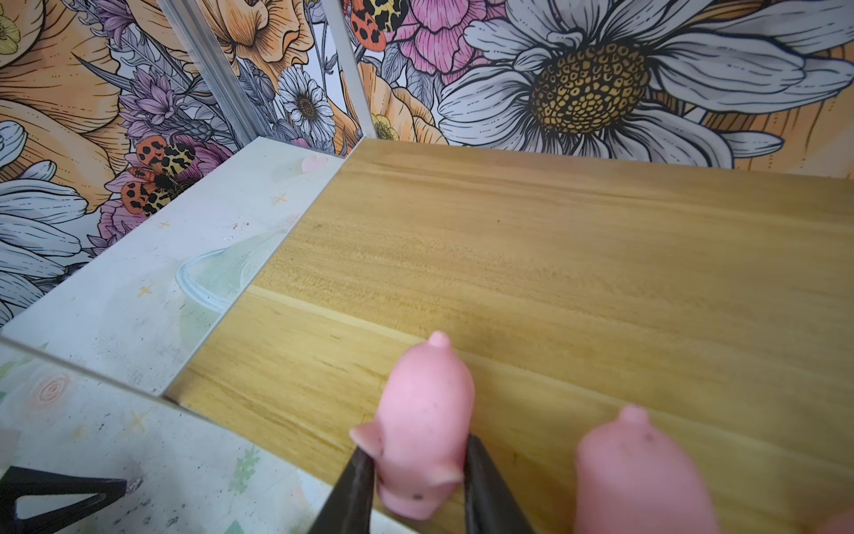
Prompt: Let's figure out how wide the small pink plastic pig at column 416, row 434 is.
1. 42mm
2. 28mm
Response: 2

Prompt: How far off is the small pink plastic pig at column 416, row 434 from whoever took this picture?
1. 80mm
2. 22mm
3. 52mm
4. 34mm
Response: 1

